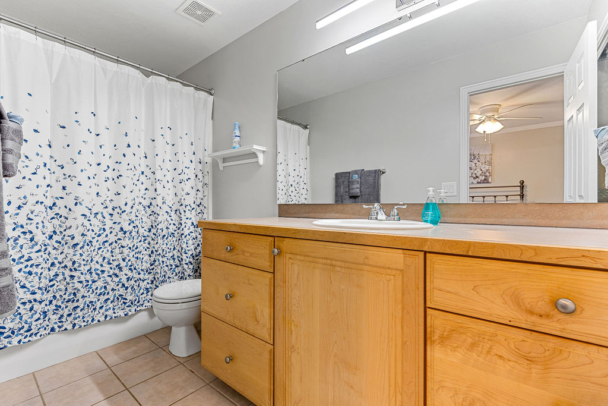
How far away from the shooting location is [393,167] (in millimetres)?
1478

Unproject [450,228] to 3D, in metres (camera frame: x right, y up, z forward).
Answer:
(0.57, -0.10, 1.11)

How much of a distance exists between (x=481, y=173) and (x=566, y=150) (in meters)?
0.28

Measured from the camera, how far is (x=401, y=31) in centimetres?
143

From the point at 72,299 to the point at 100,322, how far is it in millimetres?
265

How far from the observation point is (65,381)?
156 centimetres

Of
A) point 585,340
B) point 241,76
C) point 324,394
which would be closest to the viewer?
point 585,340

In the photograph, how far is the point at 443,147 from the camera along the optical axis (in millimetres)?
1326

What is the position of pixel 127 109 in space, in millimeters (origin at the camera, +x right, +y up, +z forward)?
(-1250, 660, 2006)

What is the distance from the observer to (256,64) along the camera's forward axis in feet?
7.06

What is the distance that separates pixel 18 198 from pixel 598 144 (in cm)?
266

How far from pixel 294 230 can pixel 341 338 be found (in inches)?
16.5

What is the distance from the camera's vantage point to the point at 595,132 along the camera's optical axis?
1.00m

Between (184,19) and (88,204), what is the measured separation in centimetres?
145

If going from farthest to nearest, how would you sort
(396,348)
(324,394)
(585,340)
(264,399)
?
(264,399) → (324,394) → (396,348) → (585,340)

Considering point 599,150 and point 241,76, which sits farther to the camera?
point 241,76

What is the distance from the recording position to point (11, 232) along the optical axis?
1.53 m

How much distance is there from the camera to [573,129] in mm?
1062

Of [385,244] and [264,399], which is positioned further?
[264,399]

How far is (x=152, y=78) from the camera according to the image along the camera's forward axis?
2.12m

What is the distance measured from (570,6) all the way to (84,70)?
2.51m

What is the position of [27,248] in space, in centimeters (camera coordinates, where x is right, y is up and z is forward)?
(-154, -25, 158)

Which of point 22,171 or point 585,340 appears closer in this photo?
point 585,340
